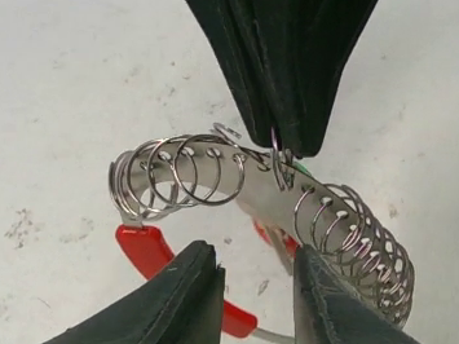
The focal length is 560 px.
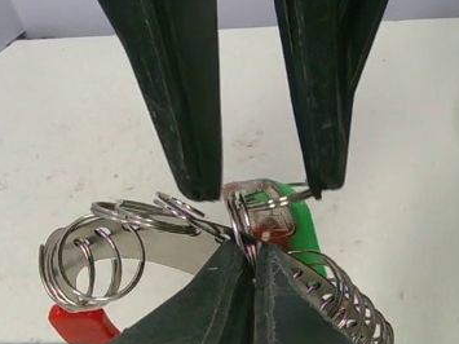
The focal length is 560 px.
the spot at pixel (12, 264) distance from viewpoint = 47.8 centimetres
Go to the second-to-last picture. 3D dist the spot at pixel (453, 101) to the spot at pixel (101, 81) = 31.3 centimetres
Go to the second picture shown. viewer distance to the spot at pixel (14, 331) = 41.6 centimetres
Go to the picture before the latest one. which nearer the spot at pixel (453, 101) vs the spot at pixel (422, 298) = the spot at pixel (422, 298)
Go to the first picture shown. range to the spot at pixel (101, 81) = 53.4 centimetres
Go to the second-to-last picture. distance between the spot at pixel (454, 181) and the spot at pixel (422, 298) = 9.2 centimetres
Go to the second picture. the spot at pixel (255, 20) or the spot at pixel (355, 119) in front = the spot at pixel (355, 119)
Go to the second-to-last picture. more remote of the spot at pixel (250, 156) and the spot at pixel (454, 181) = the spot at pixel (454, 181)
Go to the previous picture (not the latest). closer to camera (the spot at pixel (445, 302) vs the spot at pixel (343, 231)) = the spot at pixel (343, 231)
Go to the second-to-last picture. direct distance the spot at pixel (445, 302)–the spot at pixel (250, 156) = 19.4 centimetres
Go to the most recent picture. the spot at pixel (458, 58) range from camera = 57.5 centimetres
